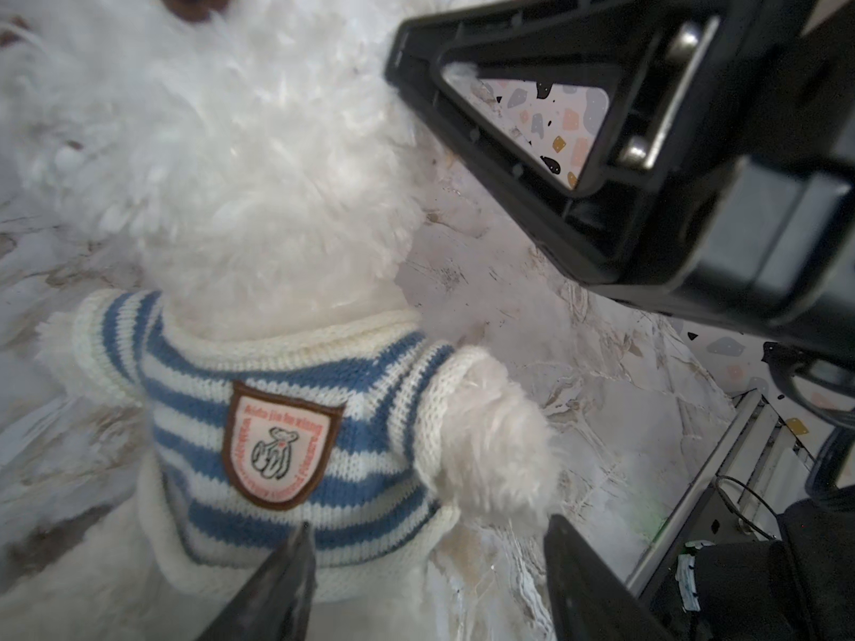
The small badge is located 54 mm from the end effector's fingertips.
